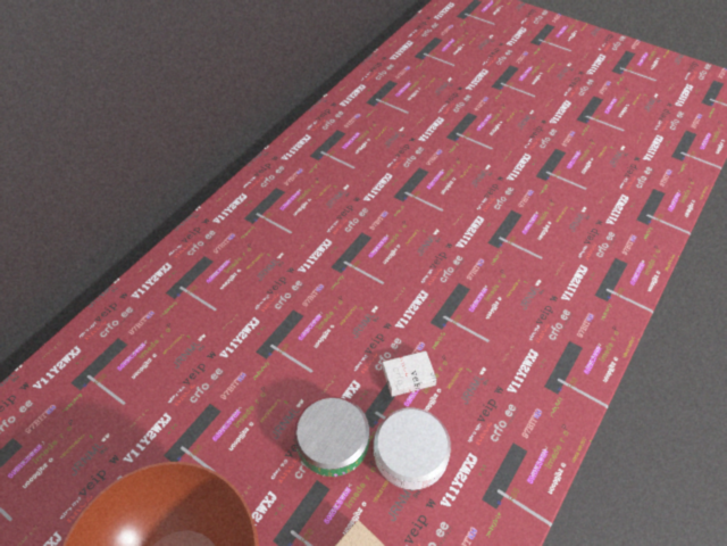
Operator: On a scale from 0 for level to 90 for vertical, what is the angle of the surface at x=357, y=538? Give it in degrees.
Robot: 0°
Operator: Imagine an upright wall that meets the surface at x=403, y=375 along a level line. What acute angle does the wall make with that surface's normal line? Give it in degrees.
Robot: 0°
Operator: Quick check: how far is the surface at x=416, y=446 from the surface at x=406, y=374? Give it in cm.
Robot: 9.8 cm
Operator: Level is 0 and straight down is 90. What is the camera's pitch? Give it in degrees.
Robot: 54°
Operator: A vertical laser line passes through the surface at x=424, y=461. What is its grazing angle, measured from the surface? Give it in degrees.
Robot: 90°
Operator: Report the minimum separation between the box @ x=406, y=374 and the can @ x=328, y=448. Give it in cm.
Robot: 4.7 cm
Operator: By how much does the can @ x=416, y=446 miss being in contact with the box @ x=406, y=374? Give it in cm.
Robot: 3.1 cm
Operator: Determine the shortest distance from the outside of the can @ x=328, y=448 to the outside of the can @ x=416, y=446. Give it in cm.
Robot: 0.7 cm
